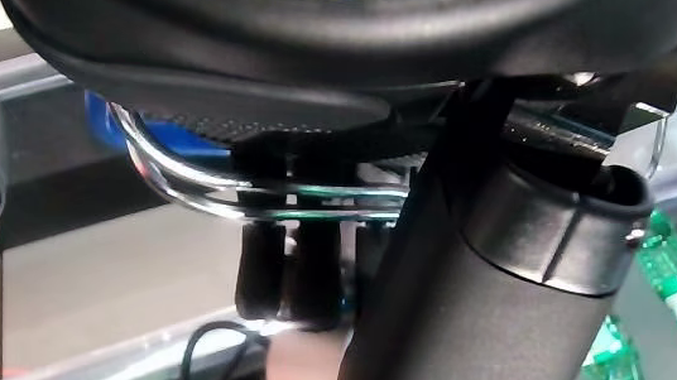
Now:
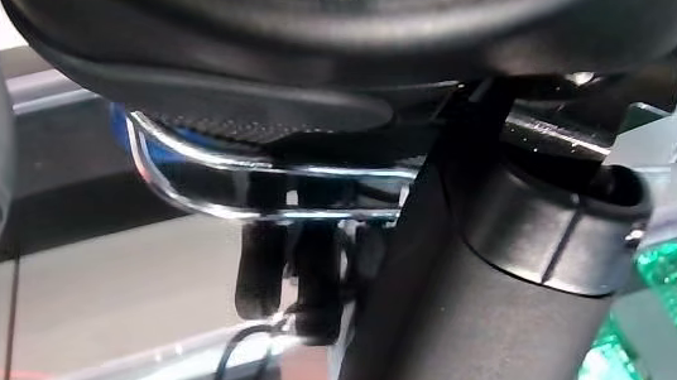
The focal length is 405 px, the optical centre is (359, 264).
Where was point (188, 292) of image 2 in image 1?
[180, 278]
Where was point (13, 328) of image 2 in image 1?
[2, 323]
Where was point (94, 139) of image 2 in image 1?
[75, 126]
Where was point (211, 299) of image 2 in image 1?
[203, 285]
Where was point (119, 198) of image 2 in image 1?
[103, 187]
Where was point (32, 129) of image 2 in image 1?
[10, 118]
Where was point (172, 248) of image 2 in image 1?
[160, 235]
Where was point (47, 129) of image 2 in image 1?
[26, 117]
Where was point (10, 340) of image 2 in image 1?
[0, 334]
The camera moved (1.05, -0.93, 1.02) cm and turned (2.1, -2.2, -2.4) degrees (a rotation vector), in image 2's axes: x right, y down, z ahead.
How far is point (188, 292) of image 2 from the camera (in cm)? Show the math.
Match in image 1: (180, 278)
Lens distortion: small
With the camera's turn undone = (180, 278) rotated by (-2.1, 2.2, 2.4) degrees = (197, 285)
Parallax in x = 197 - 188 = 9 px, too small to triangulate
Estimated depth ≈ 70.6 cm
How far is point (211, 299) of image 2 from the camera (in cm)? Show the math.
Match in image 1: (203, 285)
Lens distortion: small
With the camera's turn undone = (203, 285) rotated by (-2.1, 2.2, 2.4) degrees = (219, 293)
Parallax in x = 219 - 211 = 8 px, too small to triangulate
Estimated depth ≈ 69.9 cm
